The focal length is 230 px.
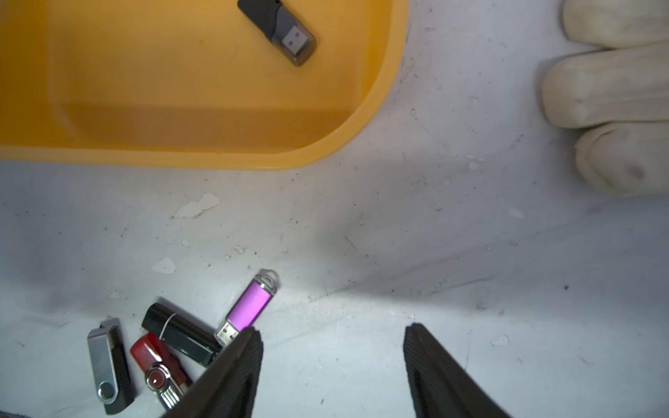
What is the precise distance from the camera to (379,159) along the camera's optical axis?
0.489 ft

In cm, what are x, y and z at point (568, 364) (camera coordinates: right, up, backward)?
(14.0, -8.8, -13.8)

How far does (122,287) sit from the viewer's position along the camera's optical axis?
17.4 cm

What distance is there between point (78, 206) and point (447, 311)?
273mm

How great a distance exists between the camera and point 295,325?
158 millimetres

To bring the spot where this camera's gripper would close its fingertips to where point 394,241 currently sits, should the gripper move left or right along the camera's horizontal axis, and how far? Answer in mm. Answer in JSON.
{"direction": "right", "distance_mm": 40}

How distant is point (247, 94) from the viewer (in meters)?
0.157

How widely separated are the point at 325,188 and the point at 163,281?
134 mm

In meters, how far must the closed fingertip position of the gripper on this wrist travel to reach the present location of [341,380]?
0.082

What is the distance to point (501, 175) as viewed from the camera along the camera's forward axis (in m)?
0.140

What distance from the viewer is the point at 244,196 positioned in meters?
0.161

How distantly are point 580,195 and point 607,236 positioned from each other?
0.086 feet

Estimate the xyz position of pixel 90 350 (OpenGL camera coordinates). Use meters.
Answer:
(-0.173, -0.098, -0.168)

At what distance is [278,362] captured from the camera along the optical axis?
0.523 ft

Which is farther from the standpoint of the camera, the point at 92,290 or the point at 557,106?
the point at 92,290

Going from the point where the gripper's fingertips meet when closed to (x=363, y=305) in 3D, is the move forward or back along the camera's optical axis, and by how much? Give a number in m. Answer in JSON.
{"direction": "forward", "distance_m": 0.057}

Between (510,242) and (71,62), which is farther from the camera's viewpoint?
(71,62)

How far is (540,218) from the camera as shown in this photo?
13.8 centimetres

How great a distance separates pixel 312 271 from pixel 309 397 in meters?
0.079

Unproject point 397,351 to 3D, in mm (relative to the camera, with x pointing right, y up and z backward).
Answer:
(43, -87, -150)

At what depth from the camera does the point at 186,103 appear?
0.162 m

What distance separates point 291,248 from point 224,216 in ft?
0.169

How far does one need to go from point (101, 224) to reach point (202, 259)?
0.086 m

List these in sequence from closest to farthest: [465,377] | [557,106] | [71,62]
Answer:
[465,377] → [557,106] → [71,62]

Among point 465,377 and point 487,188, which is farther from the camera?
point 487,188

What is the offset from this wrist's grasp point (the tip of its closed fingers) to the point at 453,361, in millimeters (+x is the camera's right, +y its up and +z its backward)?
(37, 6, 24)

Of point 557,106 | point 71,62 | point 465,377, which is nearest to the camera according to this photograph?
point 465,377
